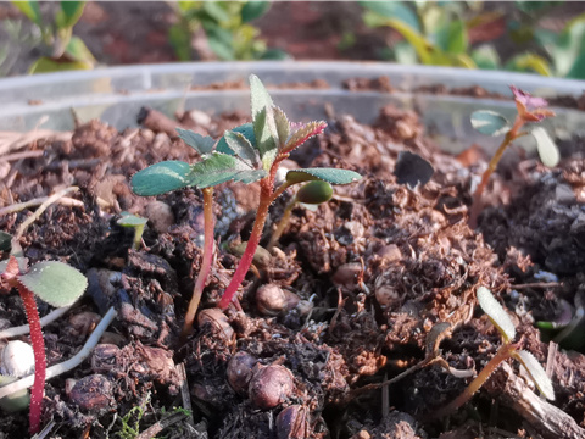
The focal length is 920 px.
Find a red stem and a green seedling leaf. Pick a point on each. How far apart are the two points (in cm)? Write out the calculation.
Red stem: at (37, 353), depth ≈ 10.5 cm
Green seedling leaf: at (222, 171), depth ≈ 10.1 cm
Offset in the image plane ≈ 3.0 cm
Depth offset = 10.5 - 10.1 = 0.4 cm
Total distance = √(offset in the image plane² + depth offset²) = √(3.0² + 0.4²) = 3.0 cm
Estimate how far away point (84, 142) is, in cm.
15.0
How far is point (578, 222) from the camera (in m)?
0.134
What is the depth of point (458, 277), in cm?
11.9
